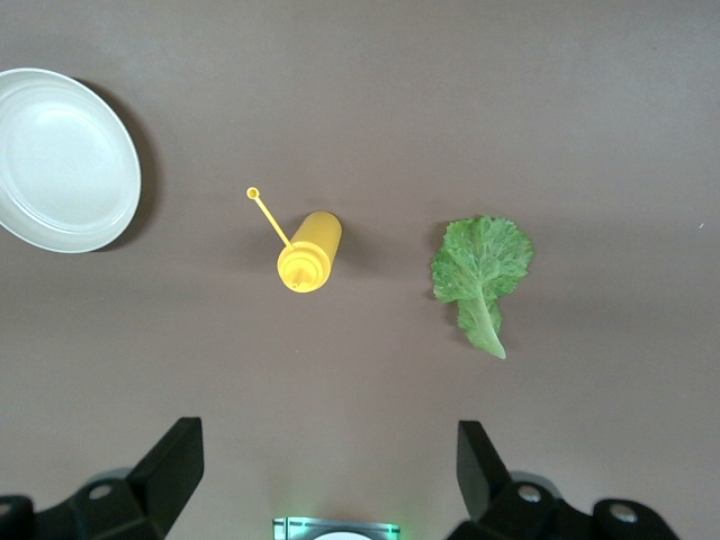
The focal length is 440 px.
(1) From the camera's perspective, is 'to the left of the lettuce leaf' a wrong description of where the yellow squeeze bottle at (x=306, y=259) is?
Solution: no
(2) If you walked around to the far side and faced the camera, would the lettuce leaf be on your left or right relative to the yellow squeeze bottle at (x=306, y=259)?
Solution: left
